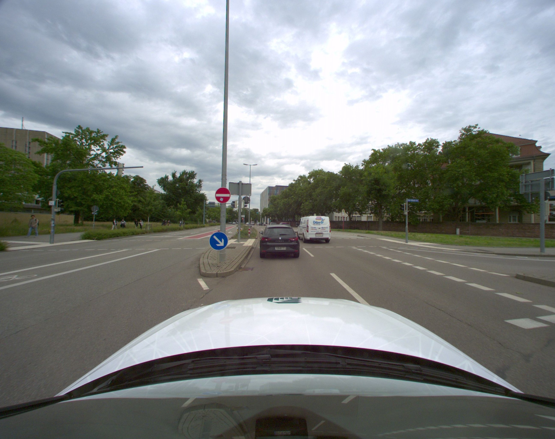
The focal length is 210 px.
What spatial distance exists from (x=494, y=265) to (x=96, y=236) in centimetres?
2639

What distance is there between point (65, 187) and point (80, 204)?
3040 mm

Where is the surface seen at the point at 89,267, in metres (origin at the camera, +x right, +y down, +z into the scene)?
(-7.14, 1.81, 7.72)

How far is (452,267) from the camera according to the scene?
23.2 ft

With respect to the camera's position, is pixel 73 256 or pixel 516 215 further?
pixel 516 215

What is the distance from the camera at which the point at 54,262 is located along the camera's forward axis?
29.0ft

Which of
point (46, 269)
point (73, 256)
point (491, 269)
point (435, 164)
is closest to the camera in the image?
point (491, 269)

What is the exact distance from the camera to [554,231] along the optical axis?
30.7m

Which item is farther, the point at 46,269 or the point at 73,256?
the point at 73,256

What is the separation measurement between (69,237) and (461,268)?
29.8 meters

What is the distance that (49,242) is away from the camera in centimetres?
1611

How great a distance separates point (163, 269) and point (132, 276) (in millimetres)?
1079

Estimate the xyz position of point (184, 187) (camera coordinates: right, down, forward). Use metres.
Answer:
(-30.65, -9.44, 65.61)

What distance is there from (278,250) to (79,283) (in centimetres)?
592

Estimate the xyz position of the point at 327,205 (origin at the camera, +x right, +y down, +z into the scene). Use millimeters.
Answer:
(13147, -3578, 59404)

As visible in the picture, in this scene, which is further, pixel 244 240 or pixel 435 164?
pixel 435 164

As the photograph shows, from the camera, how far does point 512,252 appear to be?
1260cm

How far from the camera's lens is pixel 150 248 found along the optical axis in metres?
13.2

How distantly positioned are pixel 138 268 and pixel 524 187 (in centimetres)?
2315

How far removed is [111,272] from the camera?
6781 millimetres

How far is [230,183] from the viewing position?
1584 centimetres

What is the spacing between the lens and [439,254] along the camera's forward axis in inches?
416

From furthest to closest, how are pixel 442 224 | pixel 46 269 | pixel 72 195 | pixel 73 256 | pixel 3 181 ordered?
pixel 442 224 → pixel 72 195 → pixel 3 181 → pixel 73 256 → pixel 46 269
